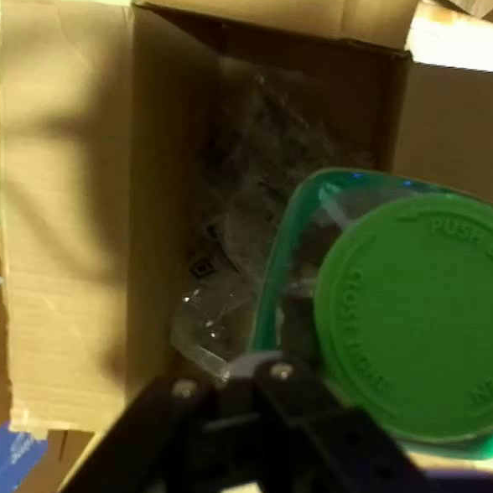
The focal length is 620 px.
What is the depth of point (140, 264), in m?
0.44
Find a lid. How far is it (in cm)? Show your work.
Pixel: (434, 293)
Edges: (435, 194), (435, 439)
Apparent size = 439 - 194 = 245 px
True size ≈ 5.7 cm
Distance = focal length · true size / apparent size = 620 · 5.7 / 245 = 14.4 cm
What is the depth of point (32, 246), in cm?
41.1
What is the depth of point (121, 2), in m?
0.59
